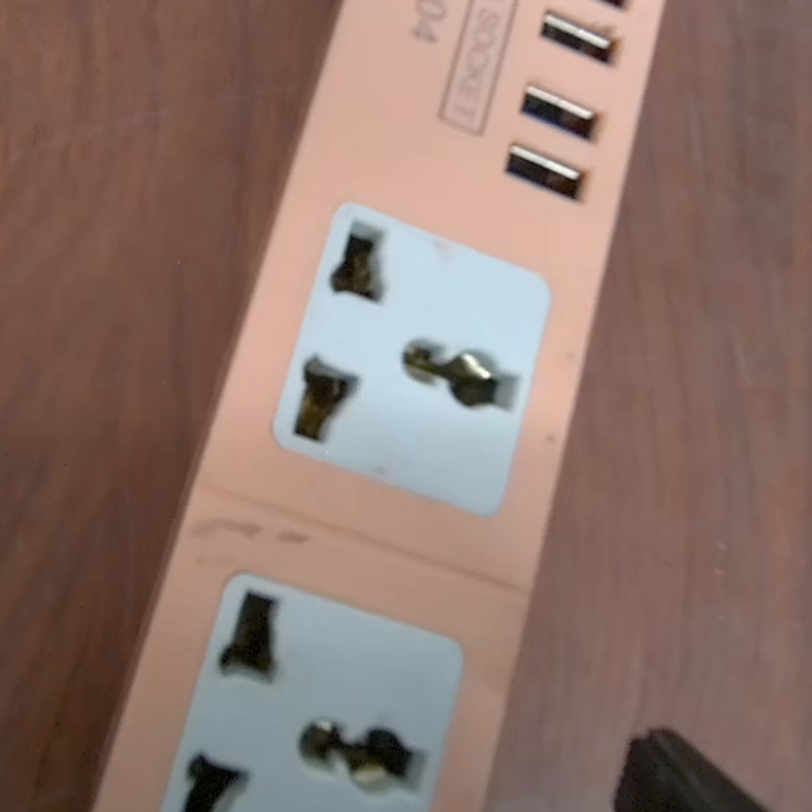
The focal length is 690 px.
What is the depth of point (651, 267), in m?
0.139
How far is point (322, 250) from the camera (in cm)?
9.7
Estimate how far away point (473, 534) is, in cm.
9.6
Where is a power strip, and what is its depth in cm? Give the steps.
Pixel: (408, 391)
Edges: (224, 381), (559, 465)
Span in the image = √((559 − 224)² + (465 − 381)²) = 345 px
Real span ≈ 4.9 cm
Depth = focal length × real span / span in the image = 690 × 4.9 / 345 = 9.8 cm
